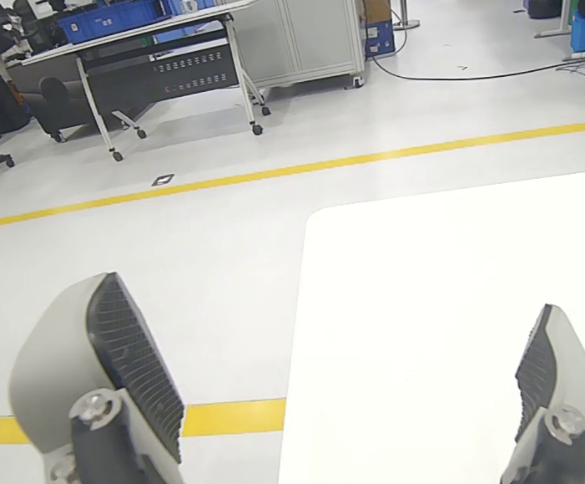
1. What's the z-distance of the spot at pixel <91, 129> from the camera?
3.88m
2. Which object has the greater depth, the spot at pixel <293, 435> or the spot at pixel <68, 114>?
the spot at pixel <68, 114>
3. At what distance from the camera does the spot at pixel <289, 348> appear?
1.29m
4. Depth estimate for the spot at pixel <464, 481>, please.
0.24m
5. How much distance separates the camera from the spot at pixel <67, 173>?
3.15m
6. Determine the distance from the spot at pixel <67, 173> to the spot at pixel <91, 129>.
0.89m
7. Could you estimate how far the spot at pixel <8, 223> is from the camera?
2.70m
